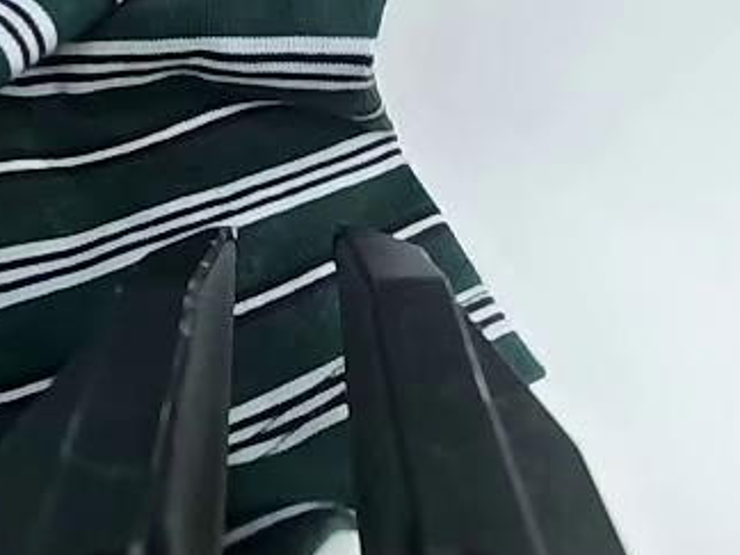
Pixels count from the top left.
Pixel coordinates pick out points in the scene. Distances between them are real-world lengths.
<question>For the log: distance between point (254, 14) and point (229, 341)? Roughly is fine. Reply in plain English.</question>
<answer>Estimated: 8 centimetres.</answer>
<question>In the actual world, point (428, 412) is how far from point (677, 521)? Roughly is fine. Reply in plain English.</question>
<answer>About 9 centimetres.</answer>
<question>Could you estimate how far point (428, 412) is from the camera? Roughly is fine. Reply in plain English.</question>
<answer>Depth: 6 centimetres.</answer>
<question>Tell me the distance from the viewpoint to point (254, 14). Roughly is fine. Reply in plain English.</question>
<answer>It's roughly 14 centimetres from the lens.</answer>
<question>Compute the depth of point (677, 521) in camera coordinates. Roughly is fine. Reply in plain English.</question>
<answer>13 centimetres, roughly.</answer>
<question>distance from camera to point (83, 286)? Roughly is fine. Reply in plain English.</question>
<answer>12 centimetres from the camera.</answer>
<question>Which is closest to the camera between point (229, 341) and point (135, 380)? Reply in plain English.</question>
<answer>Going with point (135, 380).</answer>
<question>please estimate depth for point (110, 149)
Roughly is fine. Reply in plain English.</question>
<answer>Roughly 13 centimetres from the viewpoint.</answer>
